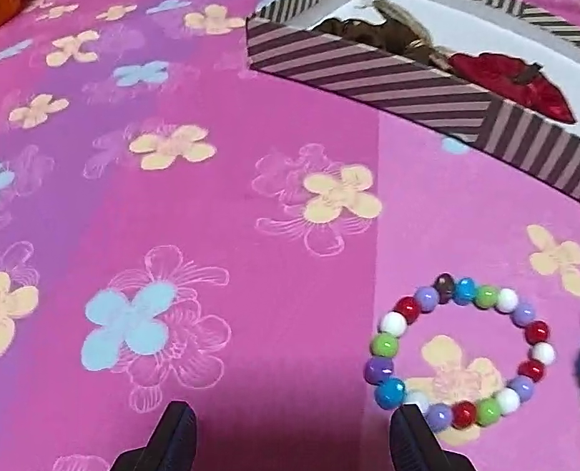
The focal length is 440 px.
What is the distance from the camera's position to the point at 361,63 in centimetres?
22.5

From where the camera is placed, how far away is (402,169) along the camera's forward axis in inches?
8.29

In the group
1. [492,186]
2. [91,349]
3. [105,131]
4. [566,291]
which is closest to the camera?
[91,349]

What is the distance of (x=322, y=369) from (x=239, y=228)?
7.0cm

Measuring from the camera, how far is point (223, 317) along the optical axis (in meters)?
0.156

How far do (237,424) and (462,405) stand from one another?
0.247 ft

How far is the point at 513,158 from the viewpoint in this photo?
0.702 ft

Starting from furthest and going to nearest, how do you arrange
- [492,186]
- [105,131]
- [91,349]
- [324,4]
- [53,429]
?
[324,4] → [105,131] → [492,186] → [91,349] → [53,429]

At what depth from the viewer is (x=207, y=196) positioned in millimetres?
195

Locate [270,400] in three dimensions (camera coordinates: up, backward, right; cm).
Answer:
(-5.4, -13.7, -0.6)

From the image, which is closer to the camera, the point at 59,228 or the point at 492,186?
the point at 59,228

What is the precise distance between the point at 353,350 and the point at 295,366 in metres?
0.021

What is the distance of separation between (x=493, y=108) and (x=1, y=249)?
24.7 cm

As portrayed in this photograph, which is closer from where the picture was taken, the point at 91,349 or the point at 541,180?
the point at 91,349

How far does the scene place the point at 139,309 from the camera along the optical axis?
0.157 meters

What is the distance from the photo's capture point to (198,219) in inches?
7.33

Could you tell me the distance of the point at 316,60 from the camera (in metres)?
0.238

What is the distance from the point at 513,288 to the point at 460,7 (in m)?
0.316

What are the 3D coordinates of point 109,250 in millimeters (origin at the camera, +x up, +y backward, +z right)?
(-4, -175, -76)

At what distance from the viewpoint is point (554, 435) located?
127 mm

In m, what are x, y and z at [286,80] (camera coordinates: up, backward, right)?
(0.096, -0.260, -0.002)

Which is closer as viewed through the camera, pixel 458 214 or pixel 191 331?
pixel 191 331

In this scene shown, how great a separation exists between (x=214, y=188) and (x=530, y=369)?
6.00 inches
